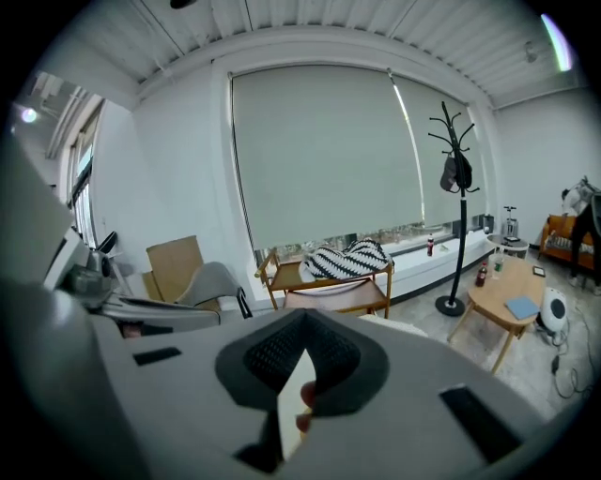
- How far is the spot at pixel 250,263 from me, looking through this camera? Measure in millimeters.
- 1130mm.
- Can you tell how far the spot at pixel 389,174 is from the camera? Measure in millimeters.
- 1130mm.
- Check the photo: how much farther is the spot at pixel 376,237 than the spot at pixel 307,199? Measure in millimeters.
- 286mm.
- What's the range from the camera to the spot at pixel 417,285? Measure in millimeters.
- 1194mm.
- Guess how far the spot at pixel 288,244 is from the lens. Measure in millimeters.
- 1216mm.
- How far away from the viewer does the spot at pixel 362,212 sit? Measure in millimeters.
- 1191mm.
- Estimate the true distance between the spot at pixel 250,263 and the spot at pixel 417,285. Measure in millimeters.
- 1616mm.
